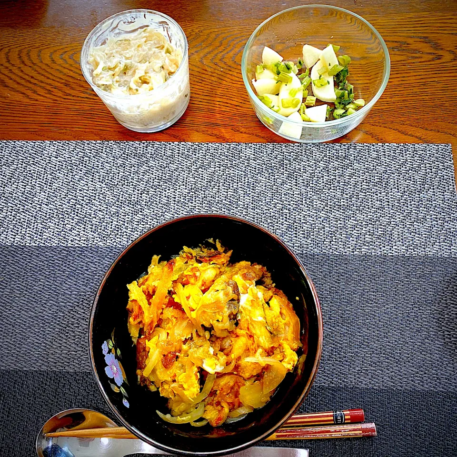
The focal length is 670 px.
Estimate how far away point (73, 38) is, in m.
0.58
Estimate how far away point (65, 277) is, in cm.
52.9
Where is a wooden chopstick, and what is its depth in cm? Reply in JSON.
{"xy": [286, 428], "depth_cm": 48.4}
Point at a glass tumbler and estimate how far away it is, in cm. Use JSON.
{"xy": [153, 100], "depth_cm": 52.3}
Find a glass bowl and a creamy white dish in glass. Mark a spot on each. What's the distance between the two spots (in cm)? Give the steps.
Glass bowl: at (320, 36), depth ≈ 57.6 cm
Creamy white dish in glass: at (139, 69), depth ≈ 53.8 cm
Difference across the image ≈ 15.5 cm
Depth difference = 57.6 − 53.8 = 3.8 cm
Straight-line distance = √(difference across the image² + depth difference²) = √(15.5² + 3.8²) = 16.0 cm
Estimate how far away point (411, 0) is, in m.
0.58
